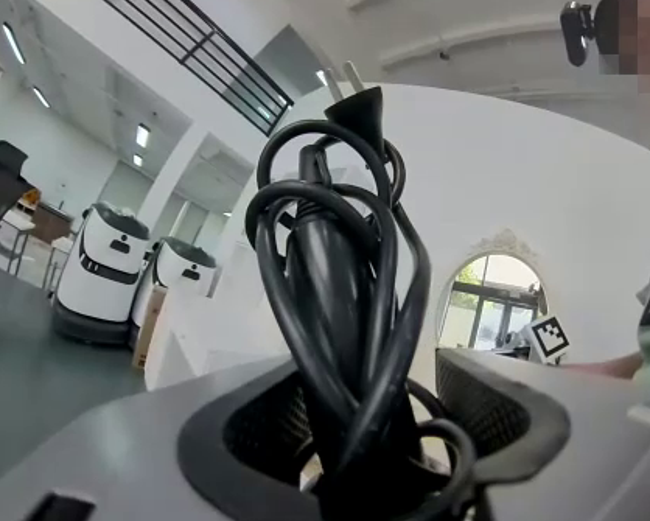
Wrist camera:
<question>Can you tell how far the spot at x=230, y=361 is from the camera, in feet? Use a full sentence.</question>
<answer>The distance from the camera to the spot at x=230, y=361 is 3.3 feet.</answer>
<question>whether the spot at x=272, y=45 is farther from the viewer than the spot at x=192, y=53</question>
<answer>Yes.</answer>
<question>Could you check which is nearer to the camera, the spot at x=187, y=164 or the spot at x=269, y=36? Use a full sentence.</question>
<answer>Of the spot at x=187, y=164 and the spot at x=269, y=36, the camera is closer to the spot at x=187, y=164.</answer>
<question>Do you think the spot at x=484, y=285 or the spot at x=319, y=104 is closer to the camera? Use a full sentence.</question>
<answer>Between the spot at x=319, y=104 and the spot at x=484, y=285, the nearer to the camera turns out to be the spot at x=484, y=285.</answer>
